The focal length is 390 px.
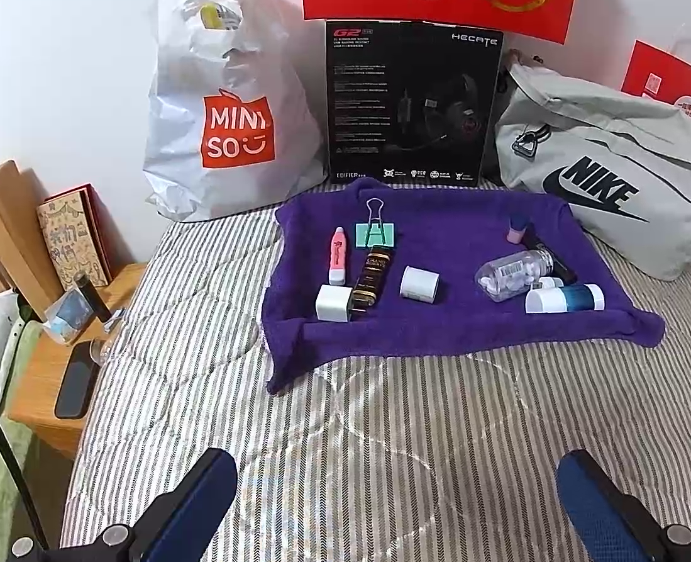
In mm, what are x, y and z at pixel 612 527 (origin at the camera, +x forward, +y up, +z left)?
(58, -54, -59)

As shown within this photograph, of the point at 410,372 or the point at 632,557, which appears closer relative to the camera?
the point at 632,557

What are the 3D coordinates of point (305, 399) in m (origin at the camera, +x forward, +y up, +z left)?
(0.302, -0.095, 0.034)

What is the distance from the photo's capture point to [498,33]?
1.211 ft

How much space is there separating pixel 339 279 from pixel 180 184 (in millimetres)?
256

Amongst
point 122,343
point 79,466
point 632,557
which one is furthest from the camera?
point 122,343

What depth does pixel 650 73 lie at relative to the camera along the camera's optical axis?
0.37 m

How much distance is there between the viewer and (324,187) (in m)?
0.54

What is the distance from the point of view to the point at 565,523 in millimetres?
202

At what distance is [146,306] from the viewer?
1.309ft

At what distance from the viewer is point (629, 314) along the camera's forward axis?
0.966 feet

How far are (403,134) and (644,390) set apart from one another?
41.2 centimetres

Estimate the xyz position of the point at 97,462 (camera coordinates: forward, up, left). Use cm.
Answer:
(26.6, -14.7, 23.0)

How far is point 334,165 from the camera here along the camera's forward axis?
51.7 centimetres

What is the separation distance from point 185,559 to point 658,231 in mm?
511

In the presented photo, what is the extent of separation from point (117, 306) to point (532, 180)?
2.418ft

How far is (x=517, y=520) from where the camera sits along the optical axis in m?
0.21

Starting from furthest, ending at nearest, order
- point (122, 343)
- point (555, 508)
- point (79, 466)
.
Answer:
point (122, 343), point (79, 466), point (555, 508)

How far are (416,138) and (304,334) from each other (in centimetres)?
31.7

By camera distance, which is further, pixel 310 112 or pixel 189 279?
pixel 310 112

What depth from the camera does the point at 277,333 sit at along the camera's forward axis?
29.7cm

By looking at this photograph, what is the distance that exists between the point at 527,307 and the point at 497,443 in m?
0.14

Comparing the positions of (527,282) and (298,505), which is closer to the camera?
(298,505)
